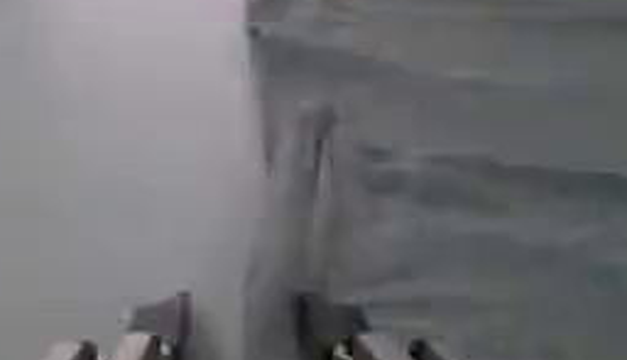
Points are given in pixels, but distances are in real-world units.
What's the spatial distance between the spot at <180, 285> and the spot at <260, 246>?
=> 1.2 inches
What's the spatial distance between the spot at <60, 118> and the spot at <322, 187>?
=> 4.3 inches
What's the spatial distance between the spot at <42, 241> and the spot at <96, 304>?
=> 1.4 inches
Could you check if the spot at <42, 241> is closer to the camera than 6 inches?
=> No
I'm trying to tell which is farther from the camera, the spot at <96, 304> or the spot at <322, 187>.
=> The spot at <322, 187>
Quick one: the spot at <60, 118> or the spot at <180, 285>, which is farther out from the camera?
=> The spot at <60, 118>
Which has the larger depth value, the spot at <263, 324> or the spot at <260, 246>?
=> The spot at <260, 246>
